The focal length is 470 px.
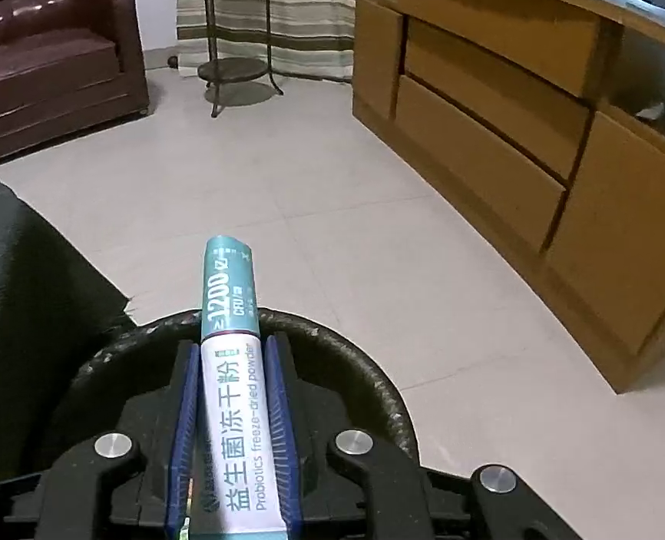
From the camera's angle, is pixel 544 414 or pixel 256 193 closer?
pixel 544 414

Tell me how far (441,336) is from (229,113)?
1229 mm

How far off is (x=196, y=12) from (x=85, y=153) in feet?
2.986

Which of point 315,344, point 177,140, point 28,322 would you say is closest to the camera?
point 28,322

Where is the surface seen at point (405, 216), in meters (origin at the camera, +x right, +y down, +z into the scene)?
(0.203, -0.142, 1.289)

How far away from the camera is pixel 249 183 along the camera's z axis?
1368 mm

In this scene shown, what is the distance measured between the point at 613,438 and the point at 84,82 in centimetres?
189.2

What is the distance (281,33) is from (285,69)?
0.566 ft

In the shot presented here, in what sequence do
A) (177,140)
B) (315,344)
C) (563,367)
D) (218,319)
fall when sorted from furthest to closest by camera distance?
(177,140) → (563,367) → (315,344) → (218,319)

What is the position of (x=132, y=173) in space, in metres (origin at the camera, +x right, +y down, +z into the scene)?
(-0.630, -0.306, 1.381)

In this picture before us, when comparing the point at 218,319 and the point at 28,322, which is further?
the point at 28,322

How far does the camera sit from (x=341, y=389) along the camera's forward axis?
30.7 cm

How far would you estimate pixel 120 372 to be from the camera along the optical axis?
0.310 metres

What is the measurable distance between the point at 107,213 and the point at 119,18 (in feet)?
2.507

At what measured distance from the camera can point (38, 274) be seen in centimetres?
24.7

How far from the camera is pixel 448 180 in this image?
4.304 feet

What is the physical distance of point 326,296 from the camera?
3.466ft

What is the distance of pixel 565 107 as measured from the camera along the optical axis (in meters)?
0.831

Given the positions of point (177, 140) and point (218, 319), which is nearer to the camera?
point (218, 319)

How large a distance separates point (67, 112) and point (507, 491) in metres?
1.794

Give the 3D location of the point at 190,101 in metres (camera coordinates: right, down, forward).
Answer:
(-0.574, -0.703, 1.801)

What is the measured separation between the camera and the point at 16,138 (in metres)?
1.364

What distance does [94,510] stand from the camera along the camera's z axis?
5.7 centimetres
